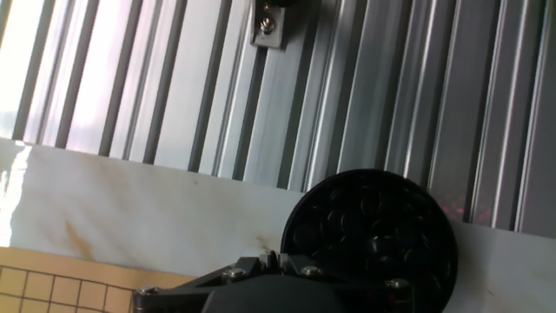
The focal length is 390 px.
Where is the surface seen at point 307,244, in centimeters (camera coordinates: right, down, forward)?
(2.0, 6.8, 29.1)

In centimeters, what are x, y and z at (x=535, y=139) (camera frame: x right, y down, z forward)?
(22.9, -1.2, 35.4)

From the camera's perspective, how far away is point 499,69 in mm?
360

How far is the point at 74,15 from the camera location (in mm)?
351

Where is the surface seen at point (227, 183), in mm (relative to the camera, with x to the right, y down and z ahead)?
(-46, 27, 337)

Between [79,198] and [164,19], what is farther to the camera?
[164,19]

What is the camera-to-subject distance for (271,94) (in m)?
0.350

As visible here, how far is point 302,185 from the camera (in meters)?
0.340

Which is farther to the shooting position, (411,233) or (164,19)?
(164,19)

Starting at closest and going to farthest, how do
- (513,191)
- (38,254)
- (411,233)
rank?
1. (411,233)
2. (38,254)
3. (513,191)

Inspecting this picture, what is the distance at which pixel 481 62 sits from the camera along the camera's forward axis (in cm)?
36.0

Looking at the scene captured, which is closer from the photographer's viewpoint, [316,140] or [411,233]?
[411,233]

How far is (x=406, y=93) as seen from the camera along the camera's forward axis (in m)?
0.354

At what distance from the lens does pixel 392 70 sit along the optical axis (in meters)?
0.356

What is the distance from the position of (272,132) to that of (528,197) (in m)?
0.233

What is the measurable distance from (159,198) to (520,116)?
12.91 inches

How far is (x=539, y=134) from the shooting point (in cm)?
35.4

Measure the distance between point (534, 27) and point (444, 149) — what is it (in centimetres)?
14.7

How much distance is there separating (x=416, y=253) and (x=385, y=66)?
16.5 centimetres

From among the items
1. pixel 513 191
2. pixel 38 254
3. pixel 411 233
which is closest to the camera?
pixel 411 233

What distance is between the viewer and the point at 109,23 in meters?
0.351

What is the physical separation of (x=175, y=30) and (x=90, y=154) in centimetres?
13.1

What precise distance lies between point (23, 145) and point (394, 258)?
31.8 centimetres
